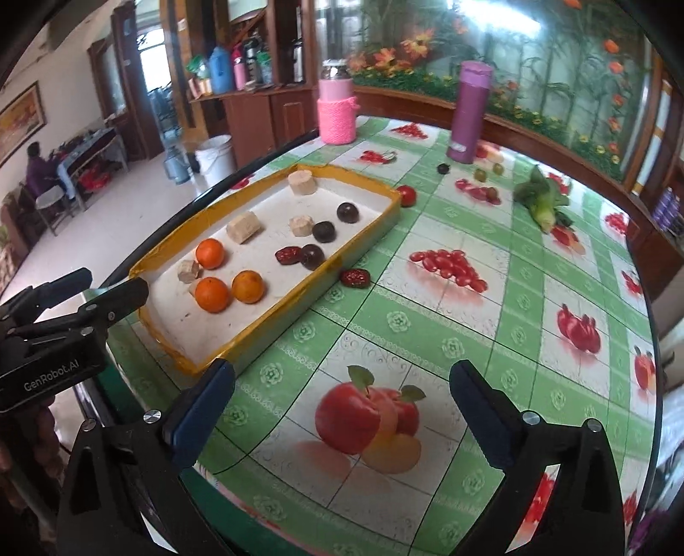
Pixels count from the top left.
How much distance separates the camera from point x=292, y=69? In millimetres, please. 1179
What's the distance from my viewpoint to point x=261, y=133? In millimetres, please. 1368
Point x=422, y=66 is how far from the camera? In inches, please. 35.4
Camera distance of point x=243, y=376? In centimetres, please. 20.4
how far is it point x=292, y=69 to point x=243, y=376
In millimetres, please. 1706
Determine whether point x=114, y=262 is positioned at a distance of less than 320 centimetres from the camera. yes
